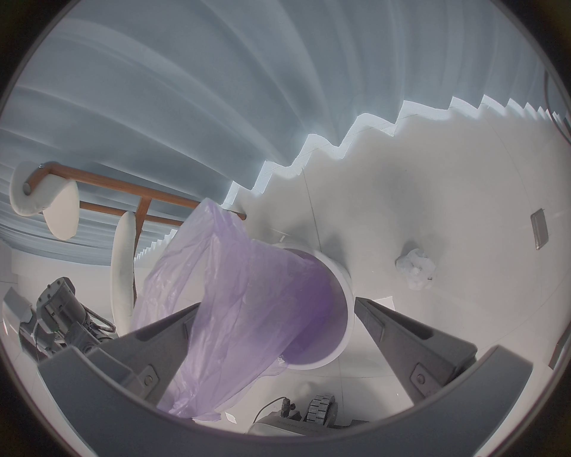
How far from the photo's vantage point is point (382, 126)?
0.426 metres

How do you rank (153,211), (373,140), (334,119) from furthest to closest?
(153,211) → (373,140) → (334,119)

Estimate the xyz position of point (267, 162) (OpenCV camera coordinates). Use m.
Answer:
(-0.071, -0.293, 0.651)

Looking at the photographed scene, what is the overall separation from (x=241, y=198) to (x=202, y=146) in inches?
12.57

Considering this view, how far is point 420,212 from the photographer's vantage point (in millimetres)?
343

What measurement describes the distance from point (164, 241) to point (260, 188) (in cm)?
101.1

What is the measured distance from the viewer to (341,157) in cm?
49.0

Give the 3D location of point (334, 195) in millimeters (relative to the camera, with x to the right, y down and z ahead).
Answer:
(164, -107, 482)

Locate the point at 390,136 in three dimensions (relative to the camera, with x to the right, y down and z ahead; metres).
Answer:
(0.364, -0.312, 0.410)

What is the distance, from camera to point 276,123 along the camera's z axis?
1.296 ft

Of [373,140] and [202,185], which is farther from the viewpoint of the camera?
[202,185]

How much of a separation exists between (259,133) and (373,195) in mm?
373

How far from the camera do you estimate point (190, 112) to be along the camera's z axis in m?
0.318

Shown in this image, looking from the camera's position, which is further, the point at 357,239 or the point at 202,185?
the point at 202,185

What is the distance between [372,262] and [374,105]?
19.19 inches

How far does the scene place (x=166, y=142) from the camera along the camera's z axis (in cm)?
31.0

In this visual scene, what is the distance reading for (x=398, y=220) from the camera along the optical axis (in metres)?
0.373

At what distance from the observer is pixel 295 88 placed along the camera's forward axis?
305mm

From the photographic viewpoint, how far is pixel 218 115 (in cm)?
33.7

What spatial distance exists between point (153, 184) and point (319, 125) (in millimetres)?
695

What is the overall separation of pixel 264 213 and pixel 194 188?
31.5 cm

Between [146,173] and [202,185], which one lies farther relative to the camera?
[202,185]

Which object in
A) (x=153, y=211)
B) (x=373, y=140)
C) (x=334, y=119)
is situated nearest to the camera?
(x=334, y=119)
